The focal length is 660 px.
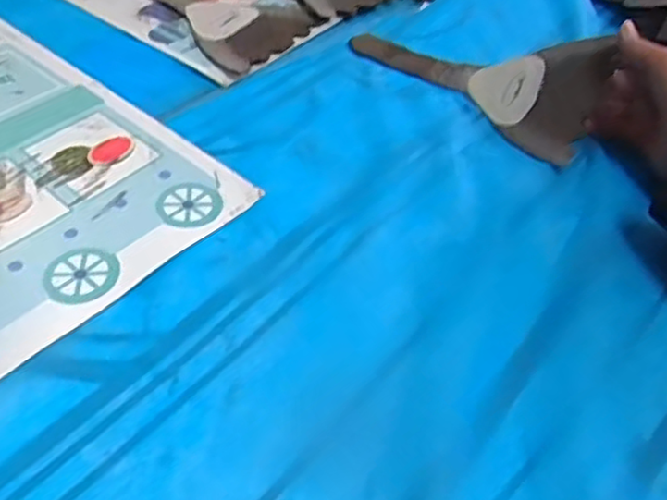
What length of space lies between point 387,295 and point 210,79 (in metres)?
0.232

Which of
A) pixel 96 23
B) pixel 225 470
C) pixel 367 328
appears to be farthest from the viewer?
pixel 96 23

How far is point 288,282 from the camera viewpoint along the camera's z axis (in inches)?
15.16

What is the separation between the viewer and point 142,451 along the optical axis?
31.4cm

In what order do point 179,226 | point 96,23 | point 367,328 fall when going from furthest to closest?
point 96,23, point 179,226, point 367,328

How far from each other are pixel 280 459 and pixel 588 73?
0.338 metres

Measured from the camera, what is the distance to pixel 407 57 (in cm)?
54.3

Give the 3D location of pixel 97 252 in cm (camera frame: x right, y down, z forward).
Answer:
(-13.5, 0.1, 38.2)

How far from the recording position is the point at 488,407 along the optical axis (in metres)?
0.342

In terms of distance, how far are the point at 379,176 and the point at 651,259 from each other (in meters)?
0.180

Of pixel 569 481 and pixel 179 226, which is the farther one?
pixel 179 226

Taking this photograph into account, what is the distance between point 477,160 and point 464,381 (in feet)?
0.556

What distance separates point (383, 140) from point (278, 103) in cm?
8.5

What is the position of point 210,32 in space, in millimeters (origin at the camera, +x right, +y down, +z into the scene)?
(-102, -180, 543)

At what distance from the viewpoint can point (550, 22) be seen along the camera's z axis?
57.0 centimetres

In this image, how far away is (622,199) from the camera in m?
0.439

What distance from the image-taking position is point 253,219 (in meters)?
0.415

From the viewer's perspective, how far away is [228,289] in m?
0.378

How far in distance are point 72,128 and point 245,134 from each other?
0.117 m

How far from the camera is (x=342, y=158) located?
17.91 inches

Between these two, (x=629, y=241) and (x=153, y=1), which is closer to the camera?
(x=629, y=241)

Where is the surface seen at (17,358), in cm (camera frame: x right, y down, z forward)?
(-15.7, 5.3, 33.2)
